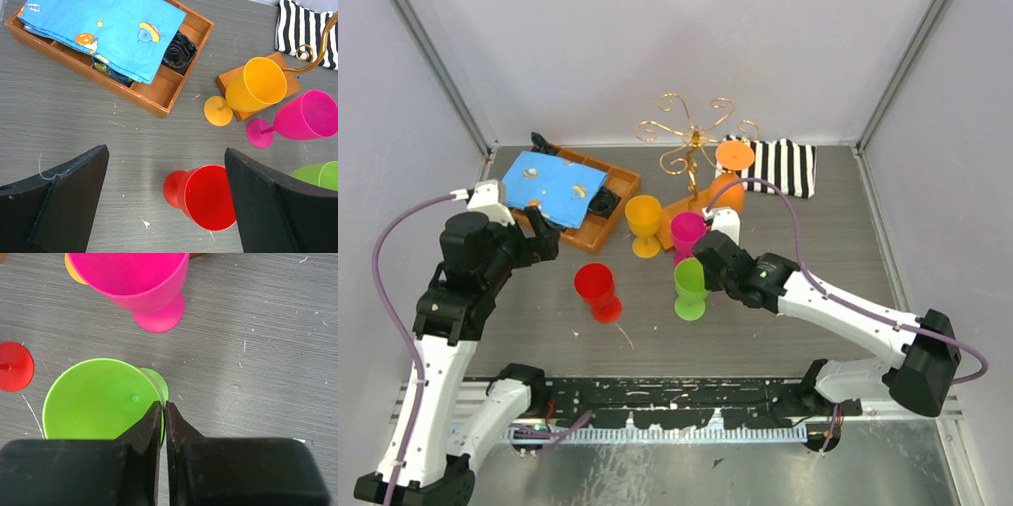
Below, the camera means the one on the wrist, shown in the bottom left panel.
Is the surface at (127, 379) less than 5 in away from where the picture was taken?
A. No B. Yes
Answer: A
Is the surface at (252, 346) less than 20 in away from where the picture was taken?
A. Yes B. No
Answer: A
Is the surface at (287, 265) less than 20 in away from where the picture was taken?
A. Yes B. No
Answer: A
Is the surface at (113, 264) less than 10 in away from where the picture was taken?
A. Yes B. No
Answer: A
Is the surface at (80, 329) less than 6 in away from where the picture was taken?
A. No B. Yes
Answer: A
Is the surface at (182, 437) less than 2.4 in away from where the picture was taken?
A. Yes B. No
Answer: B
